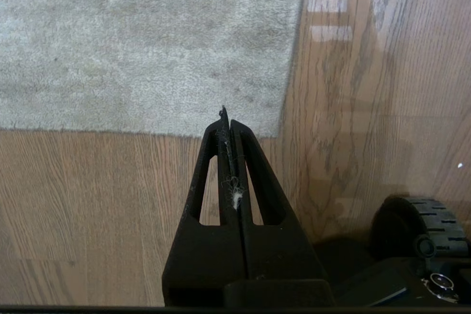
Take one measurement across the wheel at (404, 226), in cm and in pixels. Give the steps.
Actual size ~ 13.2 cm
Edge pixels: (371, 228), (460, 225)
Size in the image = sqrt((460 - 371)**2 + (228 - 225)**2) = 89 px
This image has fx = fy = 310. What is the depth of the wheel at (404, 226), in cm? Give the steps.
Depth = focal length * actual size / size in the image = 310 * 13.2 / 89 = 46.0 cm
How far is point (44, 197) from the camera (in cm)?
55.7
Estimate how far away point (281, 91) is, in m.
0.455
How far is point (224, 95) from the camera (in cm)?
44.9
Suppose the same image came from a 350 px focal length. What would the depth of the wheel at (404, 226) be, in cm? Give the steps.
Depth = focal length * actual size / size in the image = 350 * 13.2 / 89 = 51.9 cm
